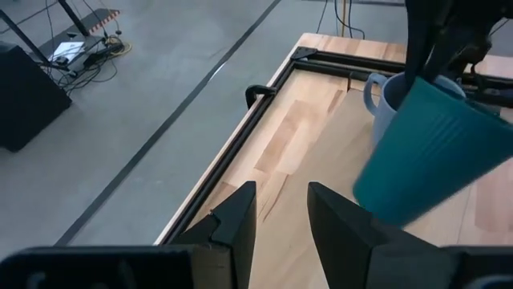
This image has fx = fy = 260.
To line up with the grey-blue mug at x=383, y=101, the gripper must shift right.
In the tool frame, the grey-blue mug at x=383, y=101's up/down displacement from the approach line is 0.3 cm up.
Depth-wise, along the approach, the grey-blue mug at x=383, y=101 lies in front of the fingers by 20.0 cm.
